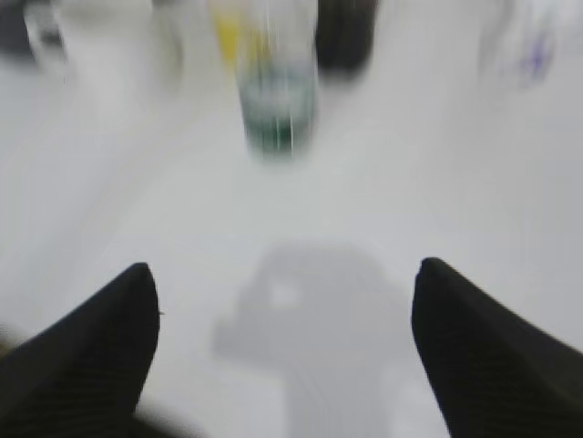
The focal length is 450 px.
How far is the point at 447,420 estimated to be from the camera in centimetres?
10.3

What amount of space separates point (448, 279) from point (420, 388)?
0.709 feet

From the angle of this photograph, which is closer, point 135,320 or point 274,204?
point 135,320

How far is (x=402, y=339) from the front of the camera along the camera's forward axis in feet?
1.005

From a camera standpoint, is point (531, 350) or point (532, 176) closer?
point (531, 350)

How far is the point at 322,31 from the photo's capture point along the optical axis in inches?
17.04

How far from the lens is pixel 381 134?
407 mm

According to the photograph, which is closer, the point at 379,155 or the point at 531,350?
the point at 531,350

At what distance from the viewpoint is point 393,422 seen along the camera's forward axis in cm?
28.0

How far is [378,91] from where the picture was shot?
17.20 inches

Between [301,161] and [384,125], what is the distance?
8.7 cm

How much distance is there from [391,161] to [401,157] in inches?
0.40

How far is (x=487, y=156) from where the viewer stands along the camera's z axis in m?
0.389

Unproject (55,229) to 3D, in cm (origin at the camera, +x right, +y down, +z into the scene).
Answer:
(-19.3, 2.2, 36.4)

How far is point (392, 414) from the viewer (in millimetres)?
283

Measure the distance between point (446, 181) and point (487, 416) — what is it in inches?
12.26

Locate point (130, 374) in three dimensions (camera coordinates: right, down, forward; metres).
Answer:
(-0.037, 0.039, 0.101)

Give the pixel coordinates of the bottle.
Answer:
(272, 100)
